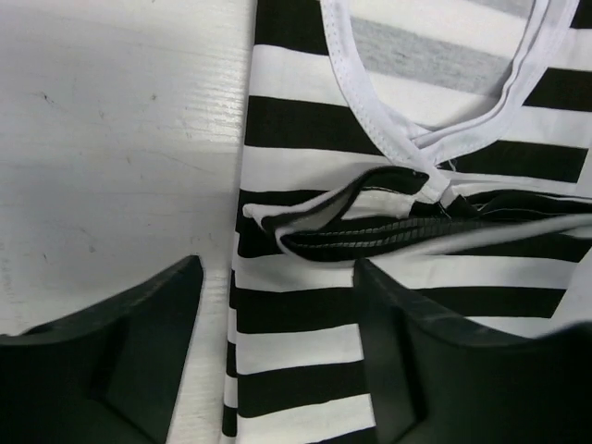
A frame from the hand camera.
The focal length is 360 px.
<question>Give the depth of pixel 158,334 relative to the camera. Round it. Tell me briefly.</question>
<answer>Maybe 10 cm.</answer>
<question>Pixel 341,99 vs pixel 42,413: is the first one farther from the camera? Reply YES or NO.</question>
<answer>YES</answer>
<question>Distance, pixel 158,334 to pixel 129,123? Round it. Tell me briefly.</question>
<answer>Estimated: 9 cm.</answer>
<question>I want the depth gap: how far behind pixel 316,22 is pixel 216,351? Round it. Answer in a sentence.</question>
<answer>It's 3 cm farther away.</answer>
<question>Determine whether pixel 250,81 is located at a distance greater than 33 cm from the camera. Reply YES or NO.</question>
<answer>NO</answer>
